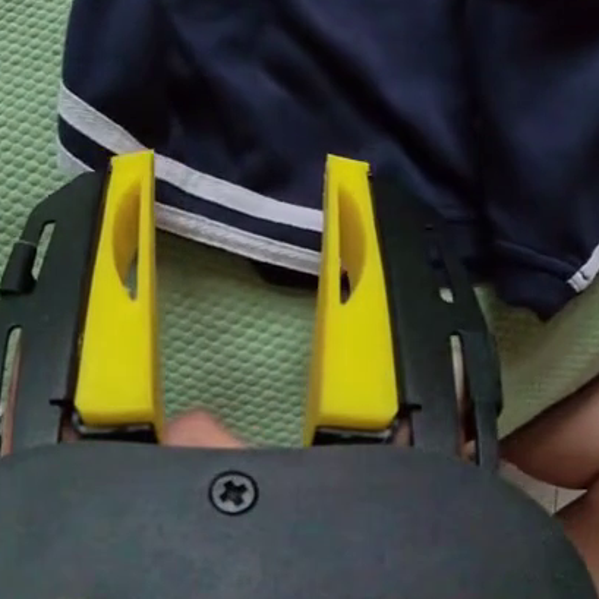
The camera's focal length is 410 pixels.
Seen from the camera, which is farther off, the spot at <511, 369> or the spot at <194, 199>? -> the spot at <511, 369>
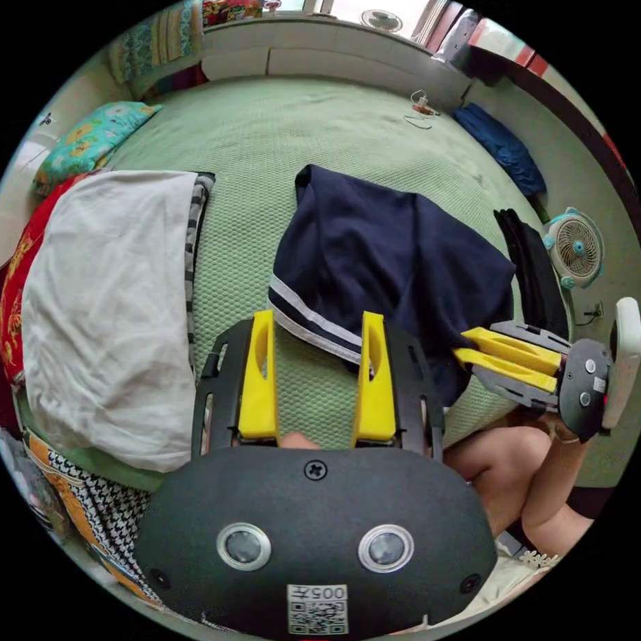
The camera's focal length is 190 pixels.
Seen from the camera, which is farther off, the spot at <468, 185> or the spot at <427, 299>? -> the spot at <468, 185>
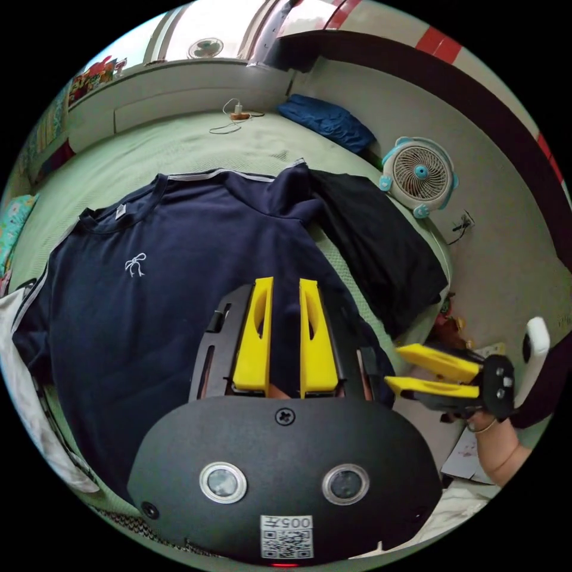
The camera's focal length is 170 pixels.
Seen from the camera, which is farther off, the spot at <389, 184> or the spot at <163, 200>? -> the spot at <389, 184>
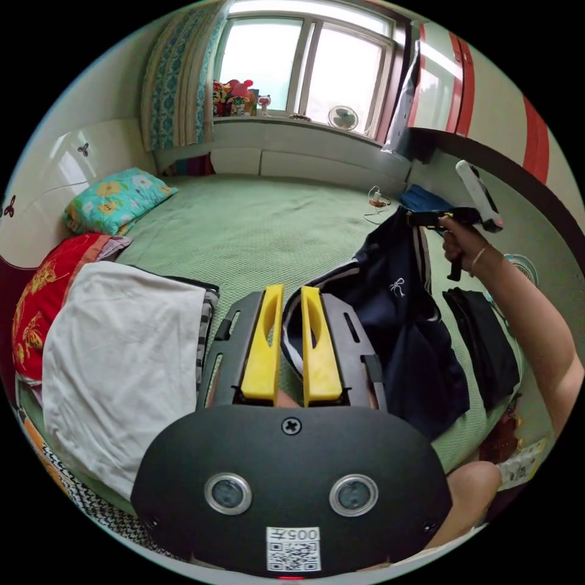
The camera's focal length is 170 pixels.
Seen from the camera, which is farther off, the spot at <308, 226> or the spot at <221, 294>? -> the spot at <308, 226>
